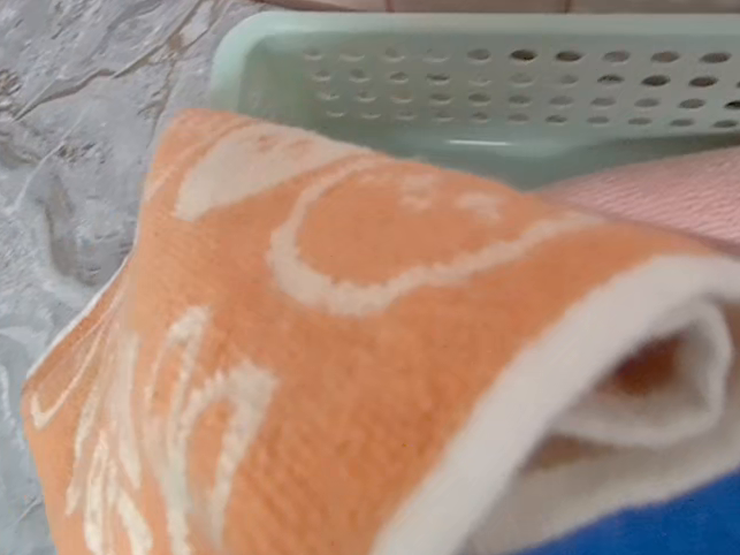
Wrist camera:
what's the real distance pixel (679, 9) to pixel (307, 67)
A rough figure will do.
approx 142 mm
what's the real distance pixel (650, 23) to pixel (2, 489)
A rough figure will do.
approx 299 mm
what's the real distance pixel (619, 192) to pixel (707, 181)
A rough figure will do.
approx 28 mm
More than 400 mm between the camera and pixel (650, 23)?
no
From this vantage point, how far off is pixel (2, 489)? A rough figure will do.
326 mm or so.
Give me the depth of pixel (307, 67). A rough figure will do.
Around 273 mm.
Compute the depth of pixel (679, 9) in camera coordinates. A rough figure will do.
I'd estimate 291 mm.
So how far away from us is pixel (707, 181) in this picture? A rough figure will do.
Roughly 271 mm.
